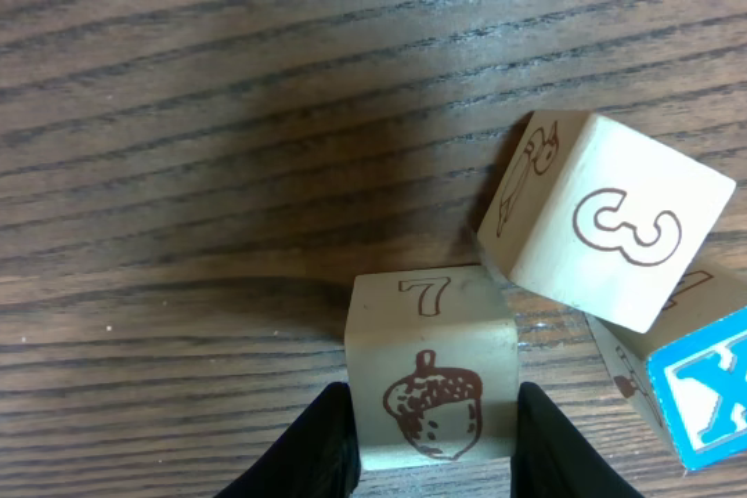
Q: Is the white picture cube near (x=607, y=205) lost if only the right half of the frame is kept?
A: No
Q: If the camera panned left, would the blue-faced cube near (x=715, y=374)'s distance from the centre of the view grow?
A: Yes
